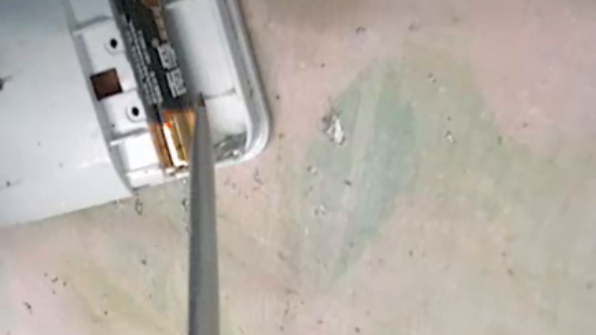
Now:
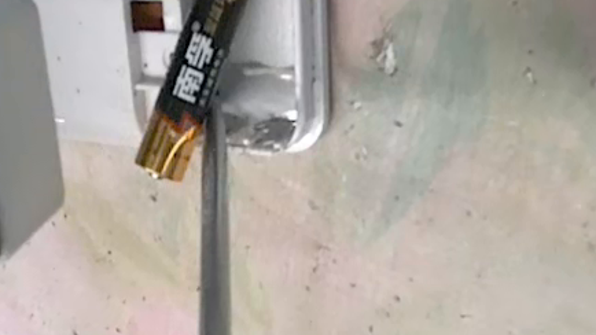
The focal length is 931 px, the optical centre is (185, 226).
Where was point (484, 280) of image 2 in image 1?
[428, 307]
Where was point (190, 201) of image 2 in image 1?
[176, 262]
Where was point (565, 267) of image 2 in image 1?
[491, 290]
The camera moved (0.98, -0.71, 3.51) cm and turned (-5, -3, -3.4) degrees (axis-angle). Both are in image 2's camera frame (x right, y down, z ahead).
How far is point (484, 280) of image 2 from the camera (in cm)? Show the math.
Match in image 1: (428, 307)
Lens distortion: small
With the camera's turn undone = (428, 307) rotated by (5, 3, 3.4) degrees = (477, 242)
Parallax in y = 242 - 280 = -38 px
Pixels from centre = 242 - 226 = 16 px
Depth = (focal length * move down - pixels from centre * move ahead) / parallax = (931 * (-0.71) - 16 * 3.51) / (-38) = (-661.01 - 56.16) / (-38) = -717.17 / (-38) = 18.9 cm
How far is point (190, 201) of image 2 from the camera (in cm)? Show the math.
Match in image 1: (176, 262)
Lens distortion: small
With the camera's turn undone = (176, 262) rotated by (5, 3, 3.4) degrees = (225, 182)
Parallax in x = 225 - 190 = 35 px
Pixels from centre = 225 - 185 = 40 px
Depth = (focal length * move right - pixels from centre * move ahead) / parallax = (931 * 0.98 - 40 * 3.51) / 35 = (912.38 - 140.4) / 35 = 771.98 / 35 = 22.1 cm
